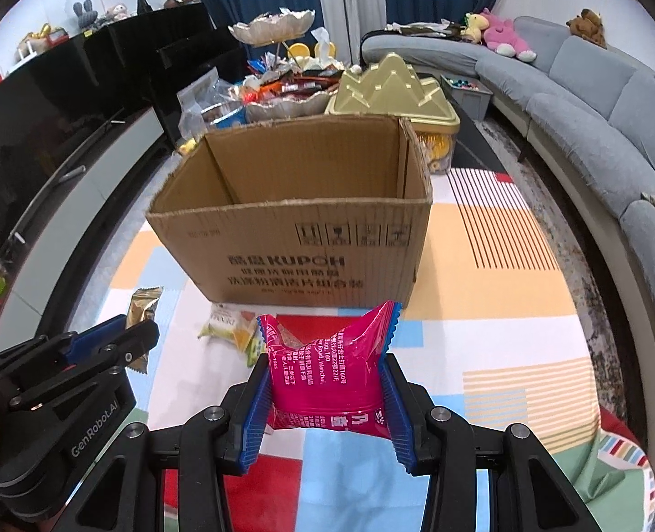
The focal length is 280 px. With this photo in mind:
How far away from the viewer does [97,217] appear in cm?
99.9

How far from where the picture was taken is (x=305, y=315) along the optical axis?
29.9cm

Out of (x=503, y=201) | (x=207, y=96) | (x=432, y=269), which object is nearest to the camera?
(x=432, y=269)

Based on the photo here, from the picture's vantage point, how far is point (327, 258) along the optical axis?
0.223m

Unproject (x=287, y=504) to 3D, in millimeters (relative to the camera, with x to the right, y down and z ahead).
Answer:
(-36, 212, 182)

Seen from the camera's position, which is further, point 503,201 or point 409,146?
point 503,201

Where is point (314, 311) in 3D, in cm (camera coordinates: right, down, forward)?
(-1.4, 4.9, 30.1)

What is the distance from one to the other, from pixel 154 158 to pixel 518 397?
1976 millimetres

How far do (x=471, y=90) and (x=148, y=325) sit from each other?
1784 mm

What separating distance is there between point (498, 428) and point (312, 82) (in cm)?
59.8

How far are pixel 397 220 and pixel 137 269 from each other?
0.411 m

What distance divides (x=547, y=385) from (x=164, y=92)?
6.924ft

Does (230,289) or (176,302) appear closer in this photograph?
(230,289)

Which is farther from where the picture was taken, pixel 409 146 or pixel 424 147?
pixel 424 147

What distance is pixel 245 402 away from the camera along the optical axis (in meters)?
0.076

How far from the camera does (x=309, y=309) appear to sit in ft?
0.995

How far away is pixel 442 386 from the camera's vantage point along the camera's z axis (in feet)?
0.770

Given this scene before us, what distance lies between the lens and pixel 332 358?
0.092 m

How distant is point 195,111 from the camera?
0.483 meters

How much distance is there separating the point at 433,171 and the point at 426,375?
0.327 m

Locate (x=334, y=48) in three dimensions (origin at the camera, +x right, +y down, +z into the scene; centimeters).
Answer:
(3.0, -99.2, 99.4)

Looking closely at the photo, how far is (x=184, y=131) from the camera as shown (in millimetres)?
512

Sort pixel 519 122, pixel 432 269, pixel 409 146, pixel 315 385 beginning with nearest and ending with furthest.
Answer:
pixel 315 385 → pixel 409 146 → pixel 432 269 → pixel 519 122
